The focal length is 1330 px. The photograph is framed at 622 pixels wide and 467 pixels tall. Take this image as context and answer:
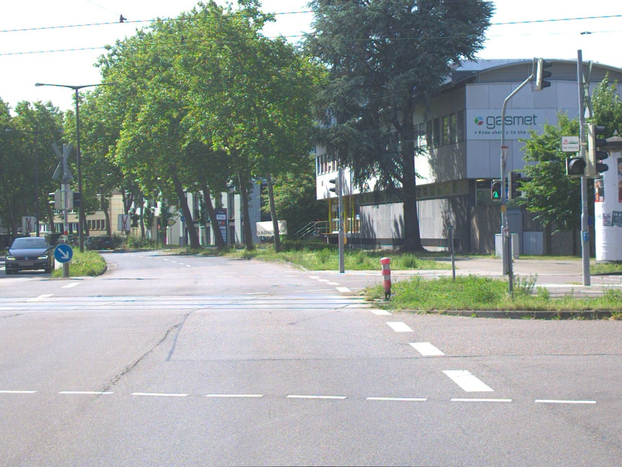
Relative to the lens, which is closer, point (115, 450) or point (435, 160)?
point (115, 450)

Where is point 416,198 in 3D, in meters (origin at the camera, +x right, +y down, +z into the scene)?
(5.39, -1.79, 68.04)

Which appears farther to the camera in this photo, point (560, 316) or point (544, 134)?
point (544, 134)

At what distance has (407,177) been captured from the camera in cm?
6622

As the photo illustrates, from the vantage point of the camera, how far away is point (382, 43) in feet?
220

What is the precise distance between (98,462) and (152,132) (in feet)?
216

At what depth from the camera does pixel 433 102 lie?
65.8 metres

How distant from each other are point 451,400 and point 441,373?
1.92 metres

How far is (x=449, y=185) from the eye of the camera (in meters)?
73.7

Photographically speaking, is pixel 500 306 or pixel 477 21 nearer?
pixel 500 306

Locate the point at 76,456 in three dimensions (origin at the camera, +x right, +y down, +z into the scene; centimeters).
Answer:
(-152, 143, 866)

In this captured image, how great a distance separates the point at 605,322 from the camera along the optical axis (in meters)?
18.9

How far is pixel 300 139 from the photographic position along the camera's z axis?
2424 inches

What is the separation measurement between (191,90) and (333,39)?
1020cm

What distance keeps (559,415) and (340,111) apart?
189ft

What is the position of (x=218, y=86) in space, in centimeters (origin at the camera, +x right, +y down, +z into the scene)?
(-443, -696, 6371)

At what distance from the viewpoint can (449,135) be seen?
71.8 meters

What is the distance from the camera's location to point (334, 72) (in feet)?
207

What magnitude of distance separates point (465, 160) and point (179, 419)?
194 feet

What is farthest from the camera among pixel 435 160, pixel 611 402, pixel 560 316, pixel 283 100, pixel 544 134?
pixel 435 160

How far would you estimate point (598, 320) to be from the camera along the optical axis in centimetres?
1892

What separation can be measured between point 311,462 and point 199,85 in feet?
215

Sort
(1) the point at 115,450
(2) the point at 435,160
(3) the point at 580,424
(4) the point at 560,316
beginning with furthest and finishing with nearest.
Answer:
(2) the point at 435,160
(4) the point at 560,316
(3) the point at 580,424
(1) the point at 115,450
